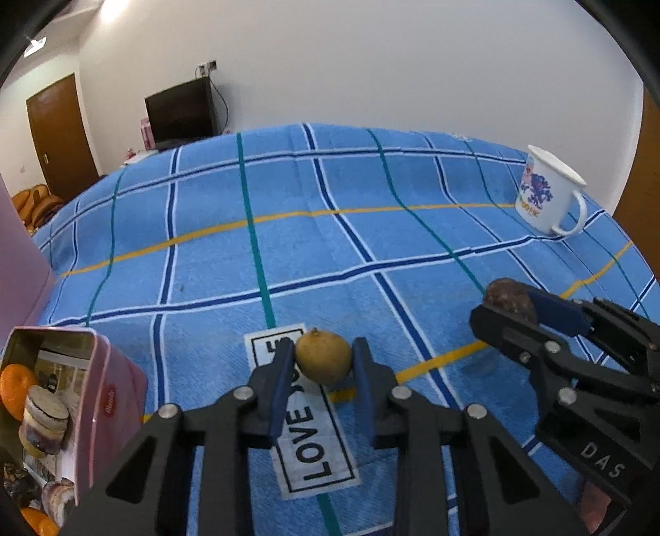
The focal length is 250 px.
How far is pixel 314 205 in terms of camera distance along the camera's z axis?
0.777ft

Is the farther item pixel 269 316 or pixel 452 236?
pixel 452 236

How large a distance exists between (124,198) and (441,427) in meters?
0.324

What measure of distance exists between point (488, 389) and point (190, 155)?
0.341 metres

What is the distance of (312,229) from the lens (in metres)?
0.213

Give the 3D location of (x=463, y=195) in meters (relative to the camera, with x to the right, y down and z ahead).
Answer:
(0.181, -0.111, 0.276)

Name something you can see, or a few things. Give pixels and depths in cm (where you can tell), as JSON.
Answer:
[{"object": "small yellow-brown fruit", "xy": [323, 358], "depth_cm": 11.0}, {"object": "pink tin", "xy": [103, 396]}, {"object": "dark brown fruit", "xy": [510, 299], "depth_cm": 10.0}, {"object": "blue checked cloth", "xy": [330, 231], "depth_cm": 21.0}, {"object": "white mug", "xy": [547, 196]}]

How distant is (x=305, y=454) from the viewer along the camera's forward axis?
0.331ft

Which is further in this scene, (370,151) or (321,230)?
(370,151)

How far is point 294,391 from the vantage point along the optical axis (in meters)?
0.124

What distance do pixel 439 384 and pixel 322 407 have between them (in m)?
0.065

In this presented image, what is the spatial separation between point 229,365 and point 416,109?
4.218 feet

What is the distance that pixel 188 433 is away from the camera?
0.062 meters

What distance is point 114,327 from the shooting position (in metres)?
0.139

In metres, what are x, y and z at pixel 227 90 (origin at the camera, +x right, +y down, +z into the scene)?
(-0.610, -1.221, 1.183)

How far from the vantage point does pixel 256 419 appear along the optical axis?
0.071 metres

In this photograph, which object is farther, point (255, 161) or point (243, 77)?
point (243, 77)

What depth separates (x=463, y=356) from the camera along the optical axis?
0.431 feet
